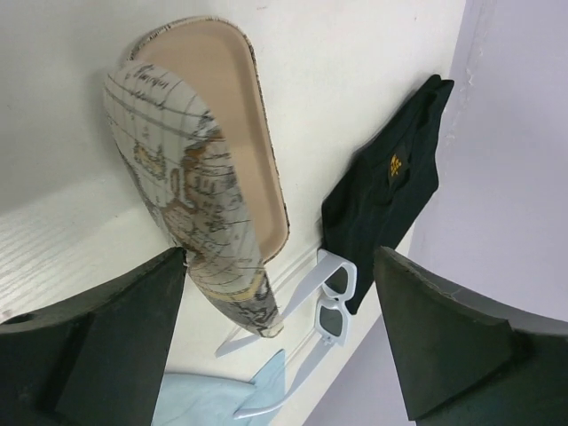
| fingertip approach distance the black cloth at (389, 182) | 19.8 centimetres |
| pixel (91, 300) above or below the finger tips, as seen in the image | below |
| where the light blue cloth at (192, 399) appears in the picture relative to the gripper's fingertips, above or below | below |
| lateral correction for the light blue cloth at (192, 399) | left |
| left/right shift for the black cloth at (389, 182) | 12.4 centimetres to the right |
